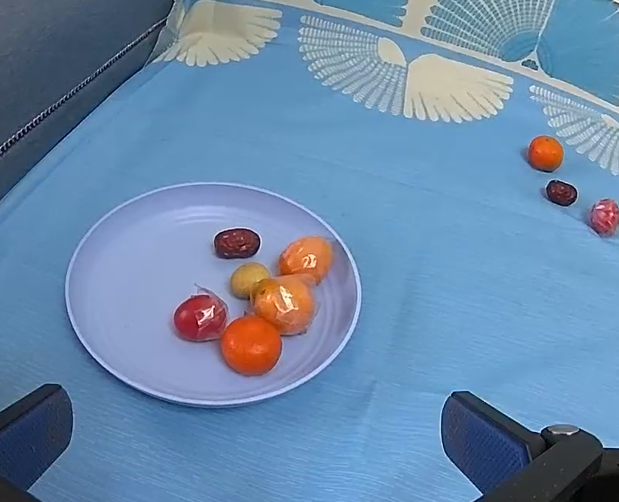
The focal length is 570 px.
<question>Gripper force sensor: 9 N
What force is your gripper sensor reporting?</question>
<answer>9 N</answer>
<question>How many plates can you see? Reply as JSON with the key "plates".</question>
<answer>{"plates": 1}</answer>
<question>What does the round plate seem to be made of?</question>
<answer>The plate seems to be made of smooth plastic.</answer>
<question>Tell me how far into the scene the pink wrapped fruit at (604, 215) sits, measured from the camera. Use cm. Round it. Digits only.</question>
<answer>49</answer>
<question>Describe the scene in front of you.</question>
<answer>A pale lavender-blue plate holding several small fruits, some in clear wrapping, sits on a blue cloth. Three more small items lie on the cloth to the right, near a printed pattern of white and cream fan shapes. Two dark gripper fingers with blue pads show at the bottom corners.</answer>
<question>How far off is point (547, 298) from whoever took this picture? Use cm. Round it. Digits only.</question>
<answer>44</answer>
